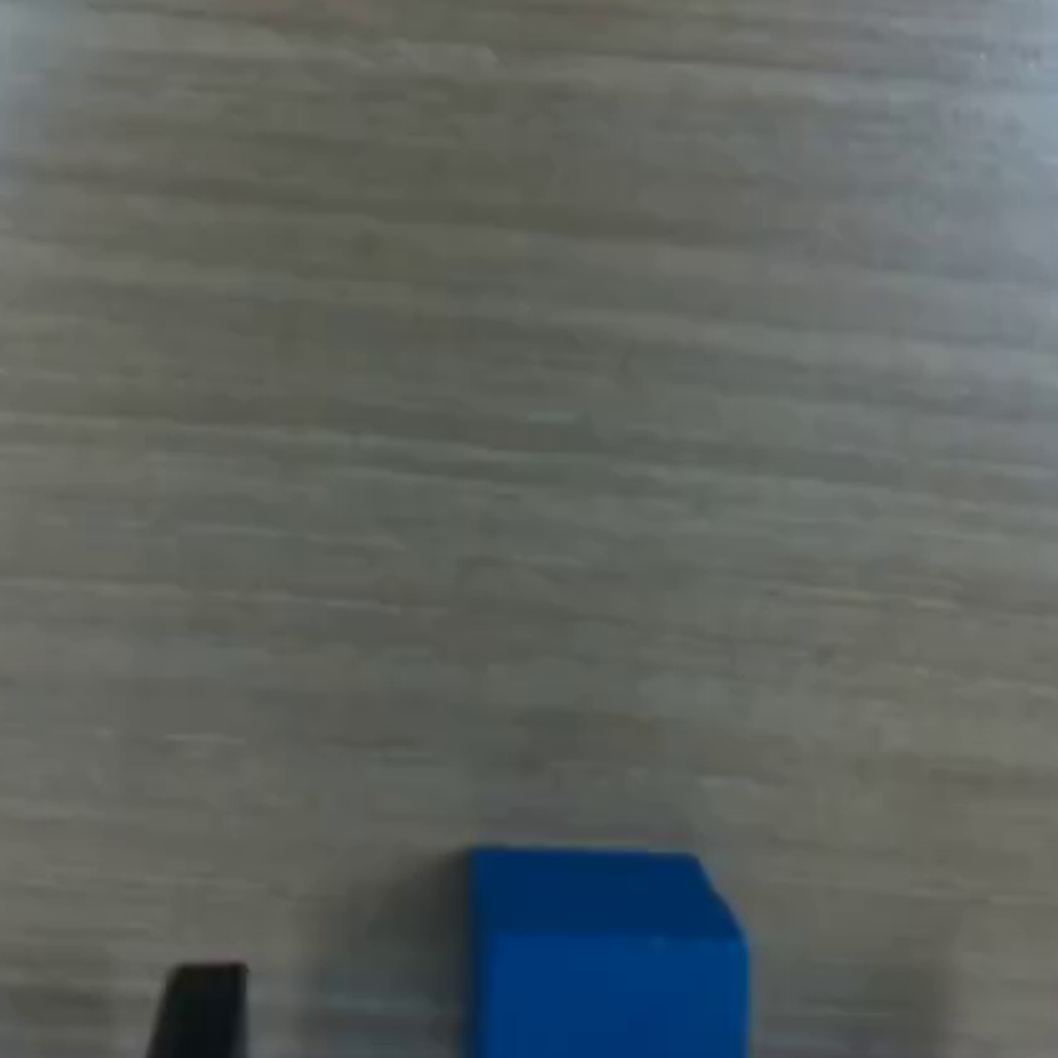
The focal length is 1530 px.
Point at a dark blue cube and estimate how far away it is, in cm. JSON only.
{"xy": [609, 953], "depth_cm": 14.6}
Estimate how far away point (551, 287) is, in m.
0.16
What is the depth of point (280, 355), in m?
0.17
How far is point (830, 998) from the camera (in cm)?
17.2
